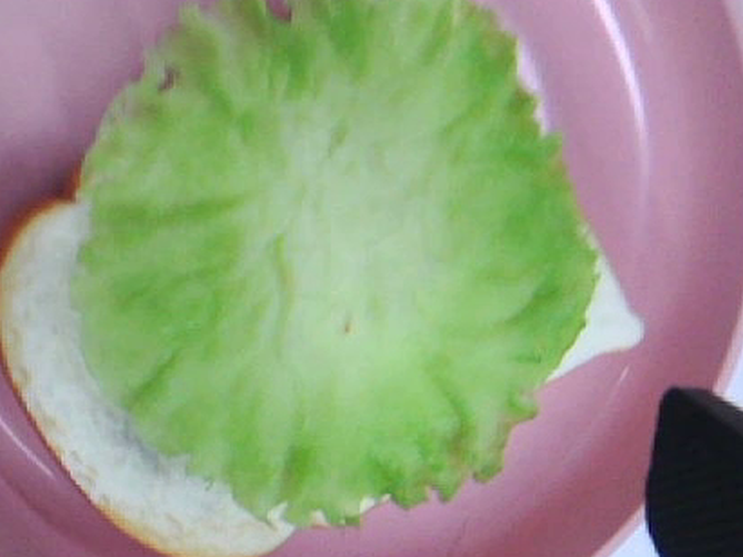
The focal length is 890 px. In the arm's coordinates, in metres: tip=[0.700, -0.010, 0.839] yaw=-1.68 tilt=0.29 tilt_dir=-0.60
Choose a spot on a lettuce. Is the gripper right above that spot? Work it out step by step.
Lettuce: at (335, 275)
Going straight down, the gripper lands at: (243, 332)
Error right in the image ≈ 0.021 m
Error up in the image ≈ 0.012 m
Image right, in the arm's axes = (cos(yaw), sin(yaw)) = (cos(-1.68), sin(-1.68)) = (-0.109, -0.994)
Image up, in the arm's axes = (-sin(yaw), cos(yaw)) = (0.994, -0.109)
Move = error right × image right + error up × image up = 0.021 × (-0.109, -0.994) + 0.012 × (0.994, -0.109) = (0.010, -0.022) m
Target = tip + move = (0.700, -0.010) + (0.010, -0.022) = (0.710, -0.032) m
Distance to move = √(0.010² + (-0.022)²) = 0.024 m
Lined up (within 0.02 m)? 0.024 ≥ 0.02, so no
